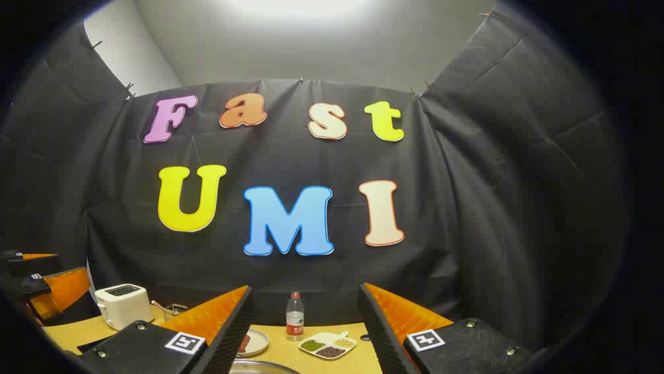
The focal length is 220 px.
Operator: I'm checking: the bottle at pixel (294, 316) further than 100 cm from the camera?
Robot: no
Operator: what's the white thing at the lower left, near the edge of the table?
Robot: looks like a toaster
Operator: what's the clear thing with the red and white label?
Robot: a plastic bottle
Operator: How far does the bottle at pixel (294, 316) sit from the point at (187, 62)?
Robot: around 294.4 cm
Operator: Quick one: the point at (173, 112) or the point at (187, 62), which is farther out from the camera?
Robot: the point at (187, 62)
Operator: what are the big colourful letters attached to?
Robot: They're on the black cloth hung at the back.
